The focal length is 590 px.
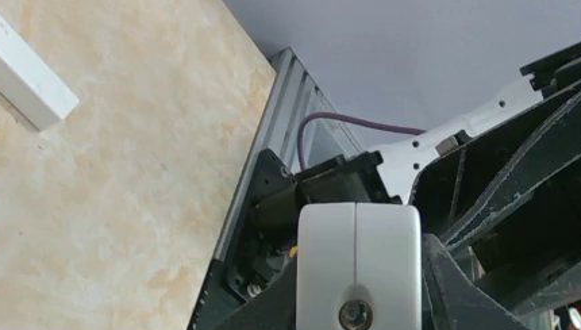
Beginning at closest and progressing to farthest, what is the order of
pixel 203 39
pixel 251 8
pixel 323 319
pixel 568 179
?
1. pixel 323 319
2. pixel 568 179
3. pixel 203 39
4. pixel 251 8

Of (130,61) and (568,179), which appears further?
(130,61)

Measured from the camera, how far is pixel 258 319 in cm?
9.5

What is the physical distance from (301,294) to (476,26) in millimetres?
757

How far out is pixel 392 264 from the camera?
0.291 ft

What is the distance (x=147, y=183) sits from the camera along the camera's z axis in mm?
529

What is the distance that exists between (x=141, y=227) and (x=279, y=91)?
33.6 centimetres

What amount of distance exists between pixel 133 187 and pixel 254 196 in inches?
6.21

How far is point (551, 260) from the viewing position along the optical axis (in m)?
0.204

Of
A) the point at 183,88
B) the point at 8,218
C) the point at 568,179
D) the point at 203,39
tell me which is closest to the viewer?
the point at 568,179

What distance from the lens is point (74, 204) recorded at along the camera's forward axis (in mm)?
459

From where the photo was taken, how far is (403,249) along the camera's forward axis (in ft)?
0.293

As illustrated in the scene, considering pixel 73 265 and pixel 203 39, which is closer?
pixel 73 265

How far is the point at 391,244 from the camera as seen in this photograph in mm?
89

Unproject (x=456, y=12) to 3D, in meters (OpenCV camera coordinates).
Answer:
(0.224, -0.206, 0.768)

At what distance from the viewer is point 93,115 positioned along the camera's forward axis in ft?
1.660

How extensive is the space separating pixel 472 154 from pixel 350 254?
0.524 feet

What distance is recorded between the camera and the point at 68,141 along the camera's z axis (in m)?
0.476

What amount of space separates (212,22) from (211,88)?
0.099 metres

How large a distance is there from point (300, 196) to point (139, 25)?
9.06 inches

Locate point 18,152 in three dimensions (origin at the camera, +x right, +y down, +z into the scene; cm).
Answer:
(-18.7, -0.9, 43.6)

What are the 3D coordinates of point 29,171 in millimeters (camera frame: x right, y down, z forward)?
(-181, 4, 438)

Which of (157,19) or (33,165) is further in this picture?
(157,19)
